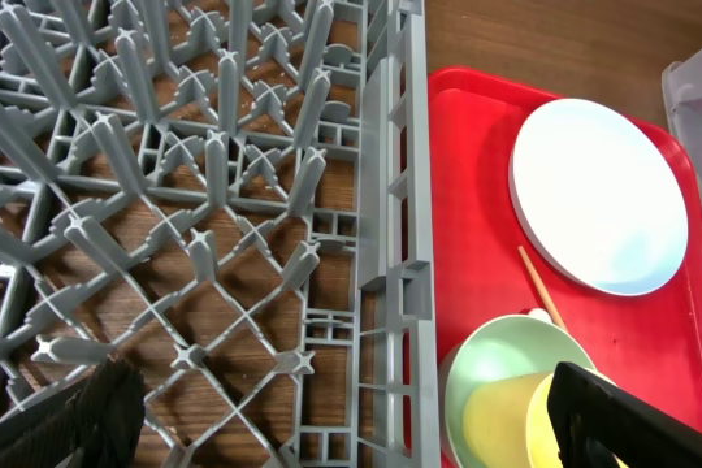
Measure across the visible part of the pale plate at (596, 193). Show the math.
Actual span ≈ 18.2 cm
Opposite edges: (524, 125), (673, 275)
Apparent span = √((673 - 524)² + (275 - 125)²) = 211 px
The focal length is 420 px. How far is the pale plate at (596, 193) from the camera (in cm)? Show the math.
Depth = focal length × actual span / apparent span = 420 × 18.2 / 211 = 36.2 cm
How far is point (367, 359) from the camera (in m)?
0.281
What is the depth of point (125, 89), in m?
0.285
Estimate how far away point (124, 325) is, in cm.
25.5
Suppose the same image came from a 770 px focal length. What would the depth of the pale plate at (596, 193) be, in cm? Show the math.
Depth = focal length × actual span / apparent span = 770 × 18.2 / 211 = 66.4 cm
